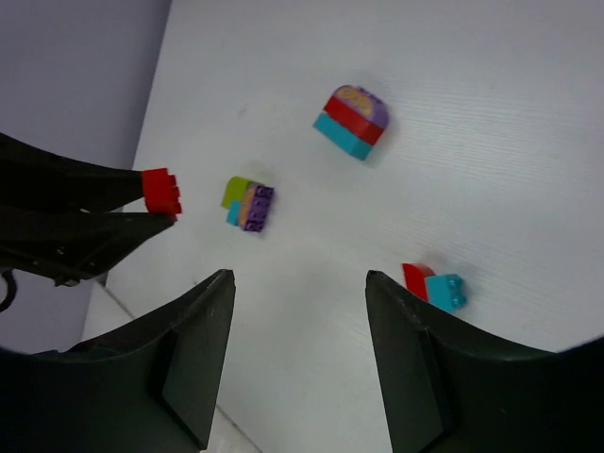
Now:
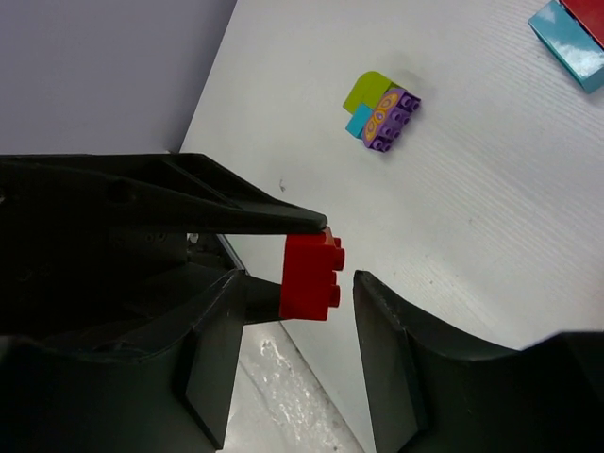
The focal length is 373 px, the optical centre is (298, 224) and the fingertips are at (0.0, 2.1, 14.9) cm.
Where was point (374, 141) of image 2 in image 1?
[247, 224]
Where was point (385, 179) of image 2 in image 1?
[265, 251]
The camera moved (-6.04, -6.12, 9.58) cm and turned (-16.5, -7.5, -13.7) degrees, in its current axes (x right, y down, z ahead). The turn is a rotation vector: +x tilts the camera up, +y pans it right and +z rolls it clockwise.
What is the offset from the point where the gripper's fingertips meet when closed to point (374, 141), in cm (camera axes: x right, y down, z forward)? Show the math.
Match in image 1: (247, 224)
Lens distortion: small
Corrected for the turn = (247, 224) rotated by (16.5, 7.5, 13.7) degrees = (310, 108)
Shift in x = 310 - 374 = -64 px
Pixels from centre = 310 - 298 = 12 px
Depth = (focal length * move right - pixels from centre * move ahead) / shift = (373 * (-6.04) - 12 * 9.58) / (-64) = (-2252.92 - 114.96) / (-64) = -2367.88 / (-64) = 37.0 cm
Right of the camera = (x - centre x) * depth / focal length = (374 - 298) * 37.0 / 373 = 7.5 cm
Down from the camera = (y - centre y) * depth / focal length = (141 - 224) * 37.0 / 373 = -8.2 cm
From the fingertips = (right, down, depth) - fingertips = (7.5, -8.2, 37.0) - (0.0, 2.1, 14.9) = (7.5, -10.3, 22.1) cm
Between the fingers? no
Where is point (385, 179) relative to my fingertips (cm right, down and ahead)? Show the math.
Match in image 1: (265, 251)
Lens distortion: small
Corrected for the turn = (265, 251) rotated by (16.5, 7.5, 13.7) degrees = (321, 140)
Shift in x = 321 - 385 = -64 px
Pixels from centre = 321 - 298 = 23 px
Depth = (focal length * move right - pixels from centre * move ahead) / shift = (373 * (-6.04) - 23 * 9.58) / (-64) = (-2252.92 - 220.34) / (-64) = -2473.26 / (-64) = 38.6 cm
Right of the camera = (x - centre x) * depth / focal length = (385 - 298) * 38.6 / 373 = 9.0 cm
Down from the camera = (y - centre y) * depth / focal length = (179 - 224) * 38.6 / 373 = -4.7 cm
From the fingertips = (right, down, depth) - fingertips = (9.0, -4.7, 38.6) - (0.0, 2.1, 14.9) = (9.0, -6.8, 23.7) cm
Between the fingers? no
